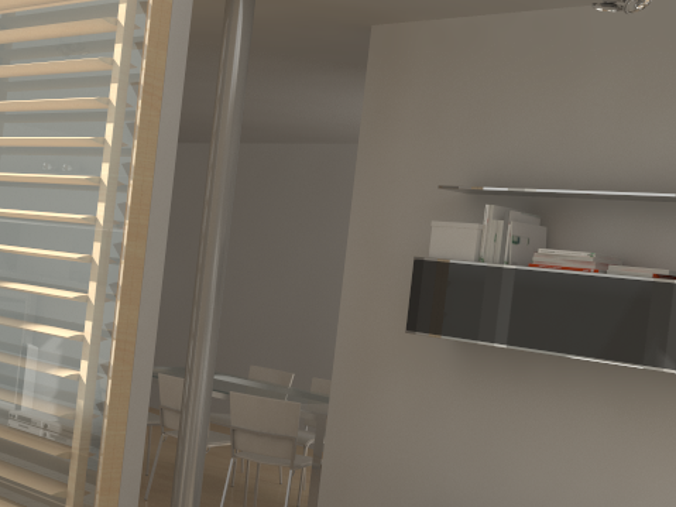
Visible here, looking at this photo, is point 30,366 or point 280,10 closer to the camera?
point 30,366

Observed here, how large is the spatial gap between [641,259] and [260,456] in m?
3.23

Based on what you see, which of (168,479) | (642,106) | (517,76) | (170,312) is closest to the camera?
(642,106)

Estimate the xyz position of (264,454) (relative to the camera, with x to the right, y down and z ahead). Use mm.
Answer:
(-423, 1155, 7172)

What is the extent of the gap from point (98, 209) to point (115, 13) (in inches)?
29.1

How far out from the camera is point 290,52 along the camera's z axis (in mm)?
6727

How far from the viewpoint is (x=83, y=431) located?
4708 mm

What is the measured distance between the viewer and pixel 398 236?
220 inches

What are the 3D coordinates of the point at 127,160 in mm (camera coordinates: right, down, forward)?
(-808, -359, 4774)

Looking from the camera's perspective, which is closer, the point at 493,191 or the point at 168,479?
the point at 493,191

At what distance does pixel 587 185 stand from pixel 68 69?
79.9 inches

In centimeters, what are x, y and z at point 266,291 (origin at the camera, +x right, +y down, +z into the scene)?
(-67, 35, 1159)

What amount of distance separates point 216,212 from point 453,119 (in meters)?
1.12

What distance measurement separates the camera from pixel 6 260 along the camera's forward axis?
441cm

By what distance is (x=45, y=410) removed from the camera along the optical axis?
457 cm

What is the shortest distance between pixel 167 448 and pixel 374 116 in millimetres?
5061

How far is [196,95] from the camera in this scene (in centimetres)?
882

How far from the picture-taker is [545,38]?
5.15m

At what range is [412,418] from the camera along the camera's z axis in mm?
5428

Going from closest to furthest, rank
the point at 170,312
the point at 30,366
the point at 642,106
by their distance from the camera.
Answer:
the point at 30,366, the point at 642,106, the point at 170,312

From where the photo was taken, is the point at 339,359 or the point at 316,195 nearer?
the point at 339,359

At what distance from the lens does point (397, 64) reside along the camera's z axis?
5.67 meters

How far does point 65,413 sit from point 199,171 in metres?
7.88
